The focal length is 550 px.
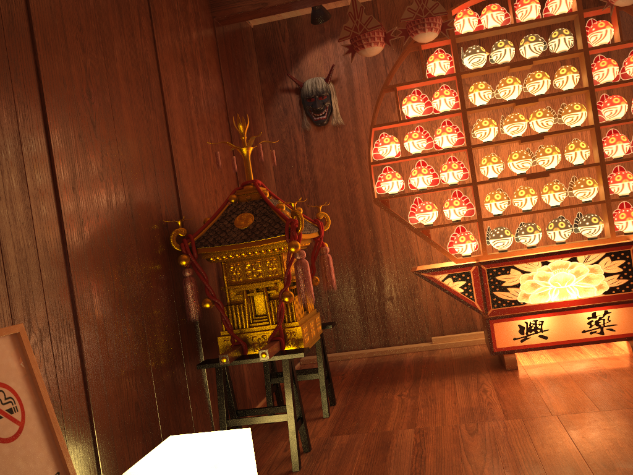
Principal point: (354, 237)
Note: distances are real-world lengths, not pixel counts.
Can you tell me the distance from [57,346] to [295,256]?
939 millimetres

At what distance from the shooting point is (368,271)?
4.00m

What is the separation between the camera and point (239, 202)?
8.22 ft

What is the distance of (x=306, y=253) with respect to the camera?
4.06 metres

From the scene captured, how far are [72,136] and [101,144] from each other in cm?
17

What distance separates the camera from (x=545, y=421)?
2267mm

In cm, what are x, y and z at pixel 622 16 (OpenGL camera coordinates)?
(181, 150, -370)

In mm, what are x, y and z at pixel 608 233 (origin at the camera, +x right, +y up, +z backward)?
(1479, 23, -3183)

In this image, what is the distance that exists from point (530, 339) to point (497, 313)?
0.23 m

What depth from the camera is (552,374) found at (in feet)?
9.44

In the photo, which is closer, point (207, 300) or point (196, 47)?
point (207, 300)

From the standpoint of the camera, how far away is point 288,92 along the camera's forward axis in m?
4.05

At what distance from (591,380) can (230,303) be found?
5.86ft

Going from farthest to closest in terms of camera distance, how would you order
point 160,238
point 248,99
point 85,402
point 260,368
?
point 248,99 → point 260,368 → point 160,238 → point 85,402

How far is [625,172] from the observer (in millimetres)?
3150

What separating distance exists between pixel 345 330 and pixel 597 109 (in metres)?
2.23

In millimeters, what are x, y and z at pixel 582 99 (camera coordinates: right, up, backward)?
(1563, 943, -3747)

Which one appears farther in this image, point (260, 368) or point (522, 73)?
point (522, 73)

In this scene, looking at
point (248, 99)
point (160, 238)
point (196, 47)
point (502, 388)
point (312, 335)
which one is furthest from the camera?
point (248, 99)

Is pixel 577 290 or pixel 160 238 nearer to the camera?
pixel 160 238

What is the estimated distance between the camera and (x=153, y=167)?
230 cm

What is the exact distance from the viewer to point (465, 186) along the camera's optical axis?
3.27 metres

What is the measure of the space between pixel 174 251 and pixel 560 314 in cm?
211
